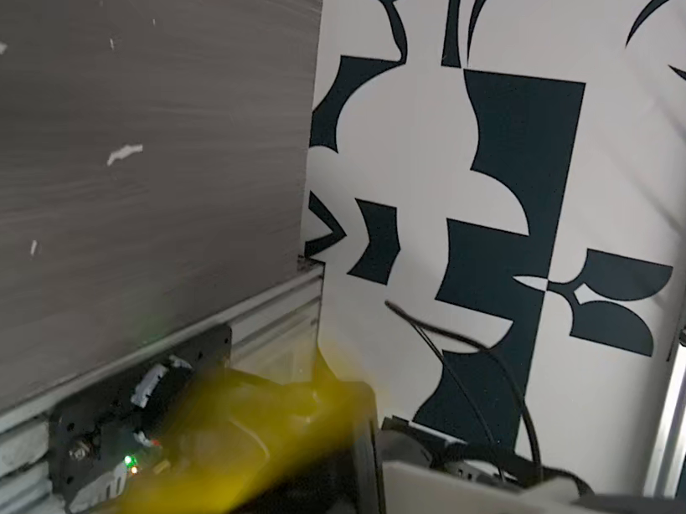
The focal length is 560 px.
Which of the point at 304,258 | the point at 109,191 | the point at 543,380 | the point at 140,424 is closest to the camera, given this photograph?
the point at 109,191

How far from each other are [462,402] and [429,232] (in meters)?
0.205

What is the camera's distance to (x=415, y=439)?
0.266 m

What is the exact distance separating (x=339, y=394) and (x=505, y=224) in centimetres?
52.7

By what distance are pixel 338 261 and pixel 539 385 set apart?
0.942 feet

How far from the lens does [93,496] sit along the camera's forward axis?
447mm

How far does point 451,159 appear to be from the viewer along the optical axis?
2.170ft

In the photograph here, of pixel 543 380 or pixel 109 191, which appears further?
pixel 543 380

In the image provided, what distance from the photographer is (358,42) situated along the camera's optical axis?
2.245 feet

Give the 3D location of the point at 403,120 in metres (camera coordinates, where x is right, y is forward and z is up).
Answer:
(0.075, 0.678, 0.157)

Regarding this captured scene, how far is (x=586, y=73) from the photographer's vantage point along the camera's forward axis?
1.920 ft

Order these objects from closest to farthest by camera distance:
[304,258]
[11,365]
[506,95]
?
[11,365] → [506,95] → [304,258]

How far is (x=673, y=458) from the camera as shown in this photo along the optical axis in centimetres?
59.0

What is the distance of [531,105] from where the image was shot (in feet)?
2.013

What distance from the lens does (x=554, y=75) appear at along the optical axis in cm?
59.8

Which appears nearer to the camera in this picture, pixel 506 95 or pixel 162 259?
pixel 162 259

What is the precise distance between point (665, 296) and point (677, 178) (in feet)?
0.385

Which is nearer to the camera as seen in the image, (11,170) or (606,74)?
(11,170)

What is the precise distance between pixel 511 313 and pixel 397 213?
0.178 meters

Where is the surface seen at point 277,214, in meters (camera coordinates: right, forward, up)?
(-0.071, 0.632, 0.046)

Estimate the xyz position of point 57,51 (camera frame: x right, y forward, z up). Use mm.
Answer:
(-176, 348, 120)

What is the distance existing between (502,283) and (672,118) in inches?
9.48

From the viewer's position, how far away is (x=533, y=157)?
0.623 meters
